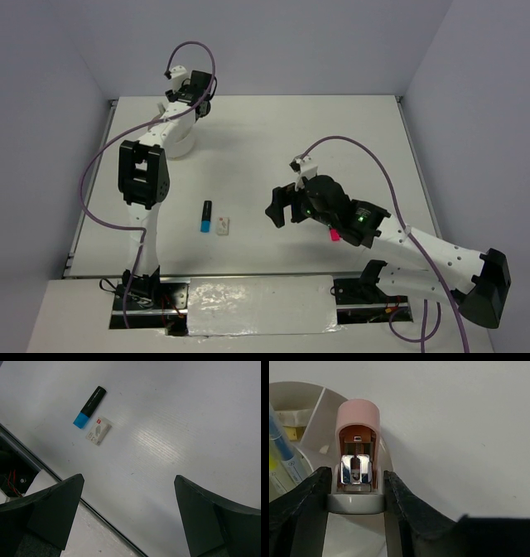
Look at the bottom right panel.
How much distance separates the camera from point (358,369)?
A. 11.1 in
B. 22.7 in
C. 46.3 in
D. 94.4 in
A
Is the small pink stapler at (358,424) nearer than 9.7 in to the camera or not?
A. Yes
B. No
A
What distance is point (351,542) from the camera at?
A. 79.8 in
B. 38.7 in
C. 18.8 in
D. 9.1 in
D
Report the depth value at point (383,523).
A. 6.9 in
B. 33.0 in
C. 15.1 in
A
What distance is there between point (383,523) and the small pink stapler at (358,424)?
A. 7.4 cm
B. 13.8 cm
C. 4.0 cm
A
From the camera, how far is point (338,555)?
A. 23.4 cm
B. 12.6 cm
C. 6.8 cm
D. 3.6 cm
A
